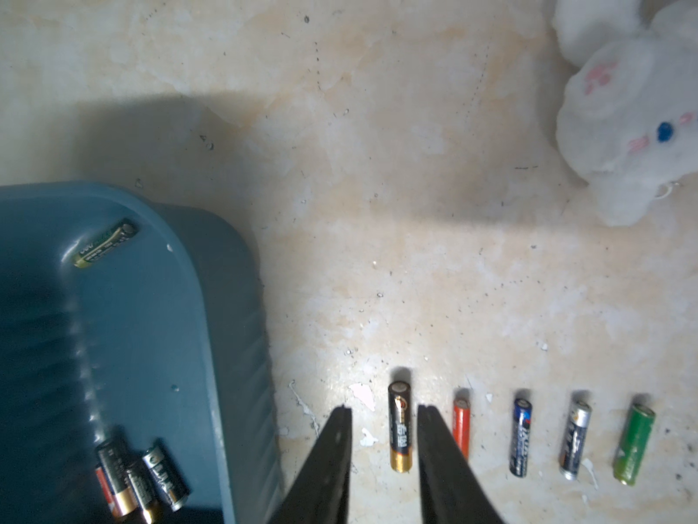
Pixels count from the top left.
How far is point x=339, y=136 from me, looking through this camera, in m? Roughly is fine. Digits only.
0.17

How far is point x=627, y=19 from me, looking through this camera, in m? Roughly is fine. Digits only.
0.12

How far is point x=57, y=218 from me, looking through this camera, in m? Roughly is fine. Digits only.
0.18

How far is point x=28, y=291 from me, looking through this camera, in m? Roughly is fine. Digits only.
0.20

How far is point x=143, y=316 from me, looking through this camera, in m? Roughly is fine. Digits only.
0.21

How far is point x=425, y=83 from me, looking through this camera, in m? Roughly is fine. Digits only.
0.16

